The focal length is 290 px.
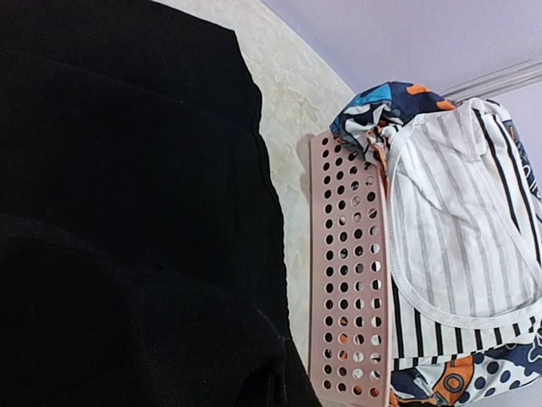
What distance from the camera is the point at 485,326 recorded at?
7.17 inches

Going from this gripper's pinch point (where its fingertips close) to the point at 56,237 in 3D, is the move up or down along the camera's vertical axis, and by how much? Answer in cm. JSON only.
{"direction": "up", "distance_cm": 3.5}

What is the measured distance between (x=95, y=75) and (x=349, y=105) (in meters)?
0.206

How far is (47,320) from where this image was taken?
101mm

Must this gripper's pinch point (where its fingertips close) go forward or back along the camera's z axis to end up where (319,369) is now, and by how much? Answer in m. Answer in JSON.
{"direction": "back", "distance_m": 0.023}

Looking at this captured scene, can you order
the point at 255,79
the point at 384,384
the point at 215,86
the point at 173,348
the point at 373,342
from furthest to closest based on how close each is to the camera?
the point at 255,79 → the point at 215,86 → the point at 373,342 → the point at 384,384 → the point at 173,348

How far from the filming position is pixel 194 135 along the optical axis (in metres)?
0.195

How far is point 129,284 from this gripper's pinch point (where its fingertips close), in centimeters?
9.2

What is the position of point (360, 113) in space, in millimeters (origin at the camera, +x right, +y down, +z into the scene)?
(77, -78, 237)

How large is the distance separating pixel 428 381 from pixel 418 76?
1.493 feet

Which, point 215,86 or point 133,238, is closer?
point 133,238

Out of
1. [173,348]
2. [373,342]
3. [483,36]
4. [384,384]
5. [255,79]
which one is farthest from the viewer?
[483,36]

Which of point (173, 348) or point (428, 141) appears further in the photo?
point (428, 141)

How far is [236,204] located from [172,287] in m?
0.080

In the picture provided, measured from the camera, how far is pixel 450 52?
36.4cm

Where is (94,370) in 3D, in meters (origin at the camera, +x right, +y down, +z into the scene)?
(-0.092, 0.087, 0.112)

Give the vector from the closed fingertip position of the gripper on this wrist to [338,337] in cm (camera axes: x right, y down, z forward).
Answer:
(5.5, 6.2, 13.0)

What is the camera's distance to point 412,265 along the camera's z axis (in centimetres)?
23.1

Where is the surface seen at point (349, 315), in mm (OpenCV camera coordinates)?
(64, 94, 222)

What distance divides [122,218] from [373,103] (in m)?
0.212

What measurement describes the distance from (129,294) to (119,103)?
0.379 ft

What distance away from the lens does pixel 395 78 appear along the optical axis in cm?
43.9

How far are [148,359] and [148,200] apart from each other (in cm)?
9.1

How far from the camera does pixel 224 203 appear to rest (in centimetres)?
20.2

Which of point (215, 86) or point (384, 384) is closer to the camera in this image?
point (384, 384)

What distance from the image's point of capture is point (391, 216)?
0.231 meters

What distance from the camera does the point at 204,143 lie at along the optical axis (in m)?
0.201
